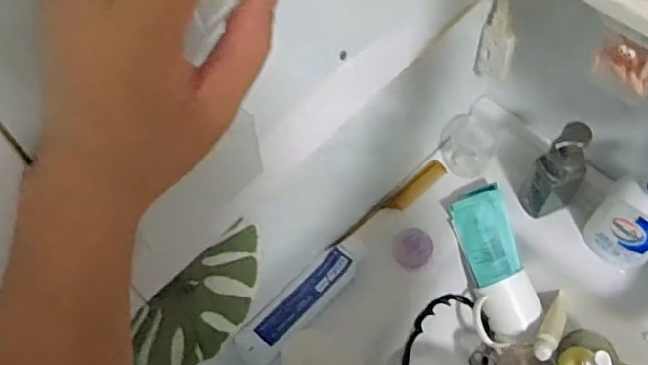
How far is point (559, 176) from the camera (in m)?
0.72
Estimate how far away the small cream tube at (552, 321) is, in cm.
77.3
